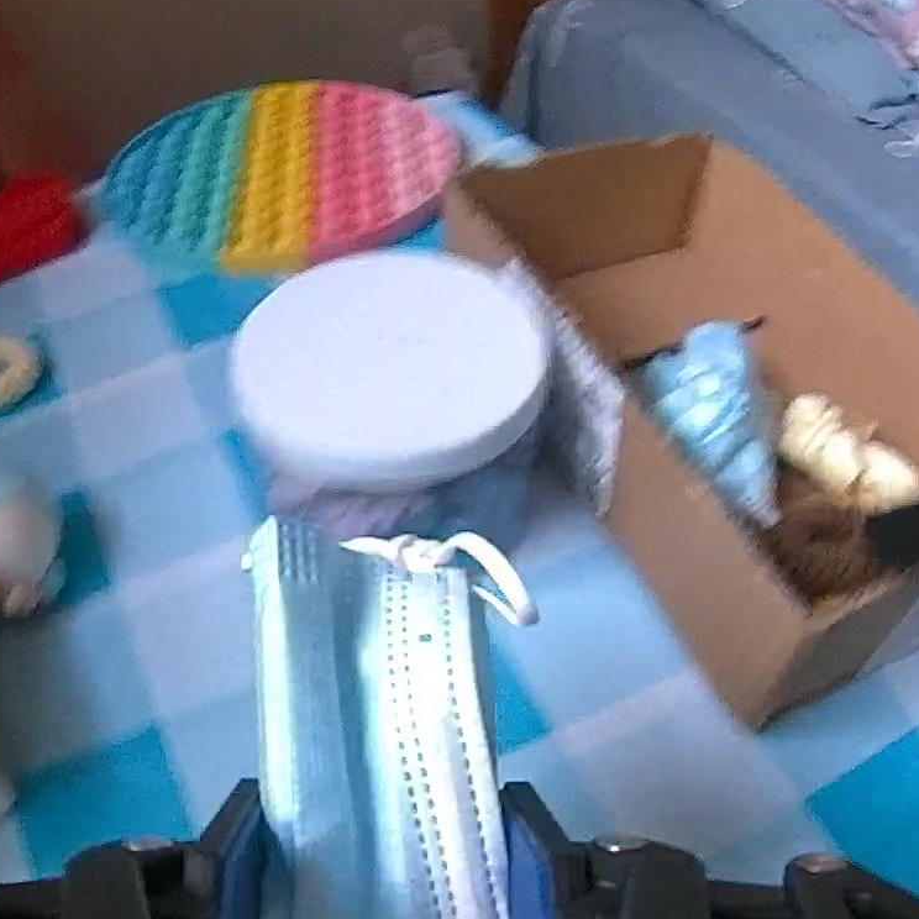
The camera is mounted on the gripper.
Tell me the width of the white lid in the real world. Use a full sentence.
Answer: The real-world width of the white lid is close to 9.7 cm.
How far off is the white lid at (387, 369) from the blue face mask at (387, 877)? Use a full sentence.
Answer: The direct distance between the blue face mask at (387, 877) and the white lid at (387, 369) works out to 17.9 cm.
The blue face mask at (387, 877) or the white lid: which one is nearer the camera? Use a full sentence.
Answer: Between the blue face mask at (387, 877) and the white lid, the one more in the foreground is the blue face mask.
